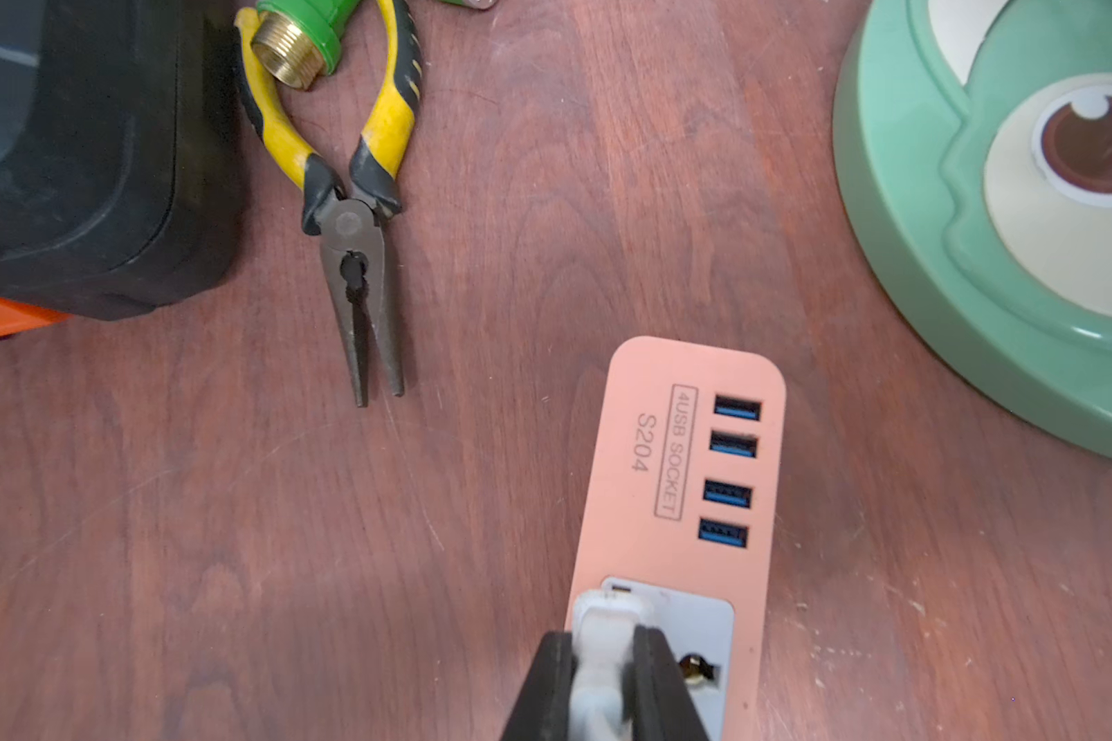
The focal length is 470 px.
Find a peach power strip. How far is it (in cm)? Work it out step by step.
Pixel: (680, 496)
Opposite edges: (577, 556), (768, 573)
Apparent size = √((768 - 577)² + (573 - 556)²) = 192 px
Real size ≈ 4.7 cm
Distance from the camera = focal length · real size / apparent size = 470 · 4.7 / 192 = 11.5 cm
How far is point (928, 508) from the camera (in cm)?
15.4
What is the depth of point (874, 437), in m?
0.159
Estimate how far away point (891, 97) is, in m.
0.161
